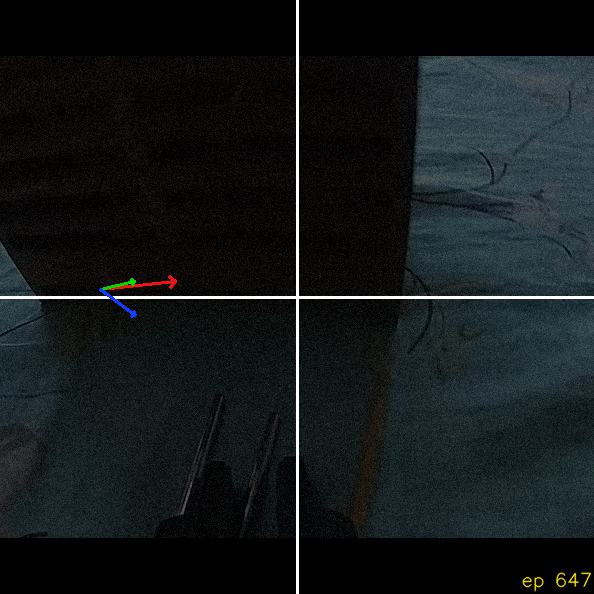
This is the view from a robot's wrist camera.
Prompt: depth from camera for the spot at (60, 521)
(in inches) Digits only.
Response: 4.5

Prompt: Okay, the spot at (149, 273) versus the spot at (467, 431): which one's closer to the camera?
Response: spot at (467, 431)

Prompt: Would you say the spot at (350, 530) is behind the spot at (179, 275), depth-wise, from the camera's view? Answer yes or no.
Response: No

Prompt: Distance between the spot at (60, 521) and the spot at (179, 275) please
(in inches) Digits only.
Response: 3.4

